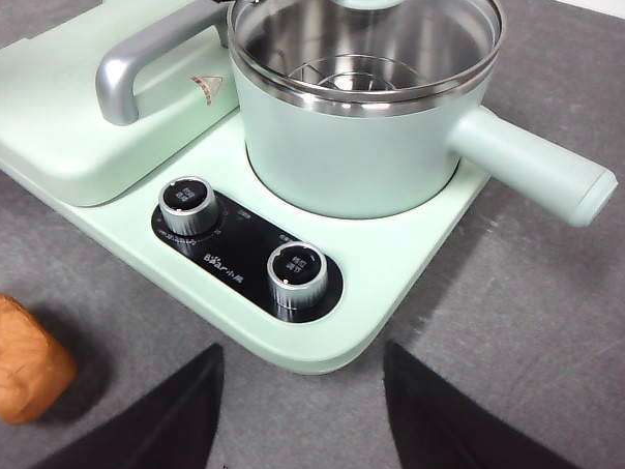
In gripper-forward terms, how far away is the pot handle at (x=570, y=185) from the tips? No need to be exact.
The pot handle at (x=570, y=185): 5 inches.

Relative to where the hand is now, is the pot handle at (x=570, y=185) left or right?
right

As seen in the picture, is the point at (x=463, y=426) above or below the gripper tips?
The point at (x=463, y=426) appears below the gripper tips in the picture.

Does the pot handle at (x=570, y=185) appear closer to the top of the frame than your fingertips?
Yes.

